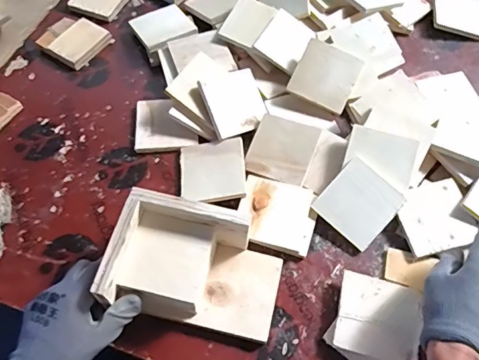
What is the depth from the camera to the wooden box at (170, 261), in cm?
51.4
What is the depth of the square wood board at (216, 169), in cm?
62.1
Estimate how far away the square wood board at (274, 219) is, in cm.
59.0
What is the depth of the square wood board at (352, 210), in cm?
59.2
